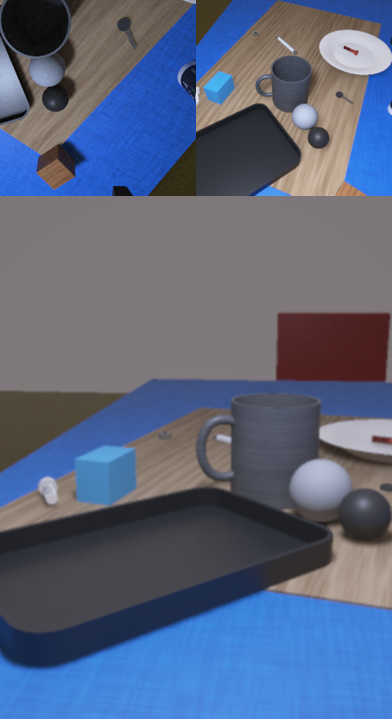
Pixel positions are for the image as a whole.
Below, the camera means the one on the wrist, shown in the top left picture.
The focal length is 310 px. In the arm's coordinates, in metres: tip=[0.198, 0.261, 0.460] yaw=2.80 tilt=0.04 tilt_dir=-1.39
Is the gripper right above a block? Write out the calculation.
Block: pixel (56, 167)
Where the gripper would land: (59, 26)
Gap right in the picture ~ -0.004 m
Gap up in the picture ~ -0.230 m
Picture right, in the arm's axes = (cos(yaw), sin(yaw)) = (cos(2.80), sin(2.80)) = (-0.942, 0.335)
Picture up, in the arm's axes = (-sin(yaw), cos(yaw)) = (-0.335, -0.942)
Move = gap right * picture right + gap up * picture up = -0.004 * (-0.942, 0.335) + (-0.230) * (-0.335, -0.942) = (0.081, 0.215) m
New position = tip + move = (0.198, 0.261) + (0.081, 0.215) = (0.279, 0.476) m
Length of the move = sqrt(0.081**2 + 0.215**2) = 0.230 m
Lined up (within 0.02 m)? 0.230 >= 0.02, so no
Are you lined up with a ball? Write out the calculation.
Ball: pixel (47, 70)
Where the gripper would land: (59, 26)
Gap right in the picture ~ -0.016 m
Gap up in the picture ~ -0.051 m
Picture right, in the arm's axes = (cos(yaw), sin(yaw)) = (cos(2.80), sin(2.80)) = (-0.942, 0.335)
Picture up, in the arm's axes = (-sin(yaw), cos(yaw)) = (-0.335, -0.942)
Move = gap right * picture right + gap up * picture up = -0.016 * (-0.942, 0.335) + (-0.051) * (-0.335, -0.942) = (0.032, 0.043) m
New position = tip + move = (0.198, 0.261) + (0.032, 0.043) = (0.230, 0.304) m
Length of the move = sqrt(0.032**2 + 0.043**2) = 0.054 m
Lined up (within 0.02 m)? 0.054 >= 0.02, so no
